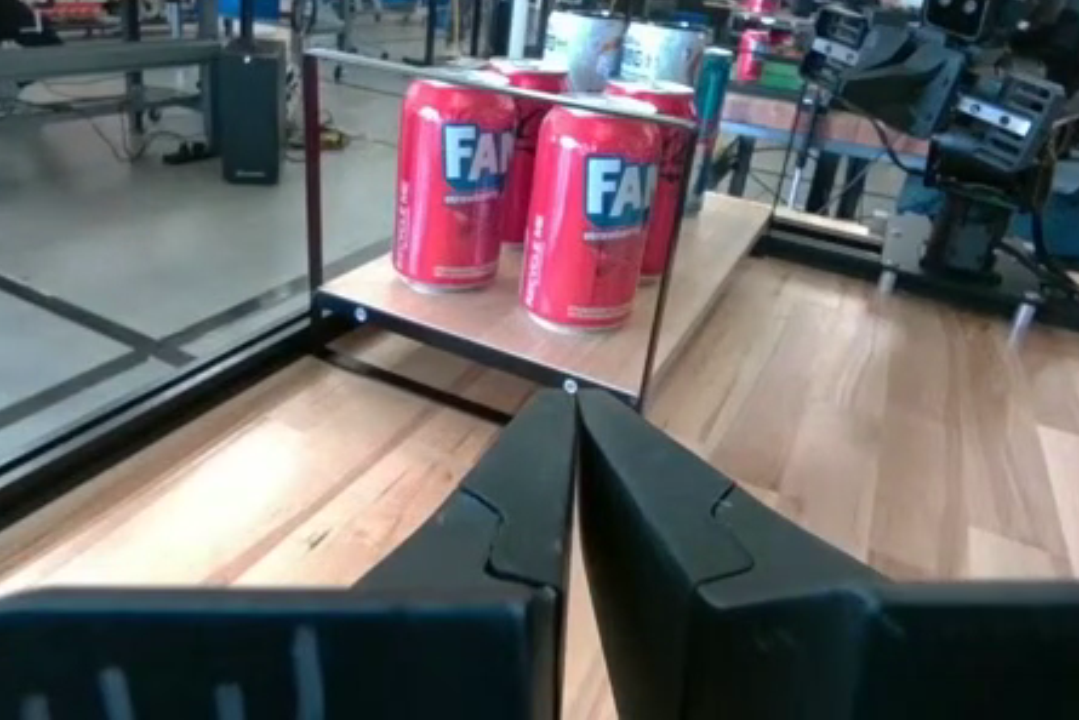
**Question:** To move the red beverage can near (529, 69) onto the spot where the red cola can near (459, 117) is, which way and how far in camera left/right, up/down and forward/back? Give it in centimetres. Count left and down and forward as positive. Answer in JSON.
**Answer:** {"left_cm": 4.1, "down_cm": 5.1, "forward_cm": -8.8}

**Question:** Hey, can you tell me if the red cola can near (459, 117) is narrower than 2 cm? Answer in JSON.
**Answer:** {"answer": false}

